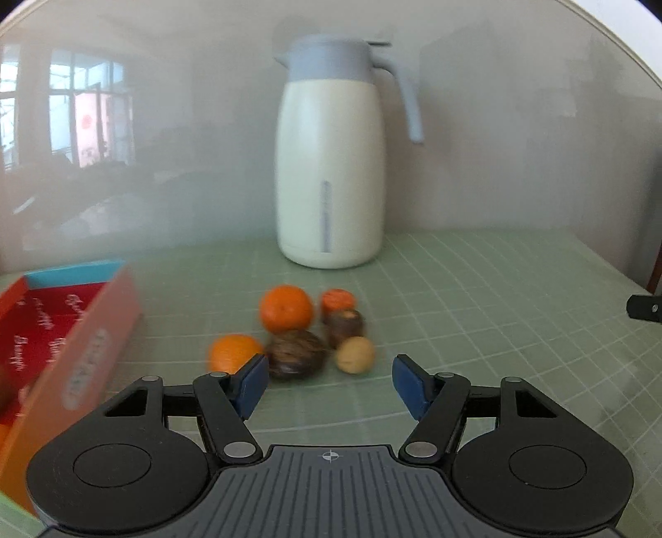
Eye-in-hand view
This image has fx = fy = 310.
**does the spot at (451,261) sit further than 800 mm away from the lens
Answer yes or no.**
No

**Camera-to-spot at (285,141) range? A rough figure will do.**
298 mm

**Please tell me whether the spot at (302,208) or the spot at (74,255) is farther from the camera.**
The spot at (74,255)

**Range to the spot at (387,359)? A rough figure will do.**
224 mm

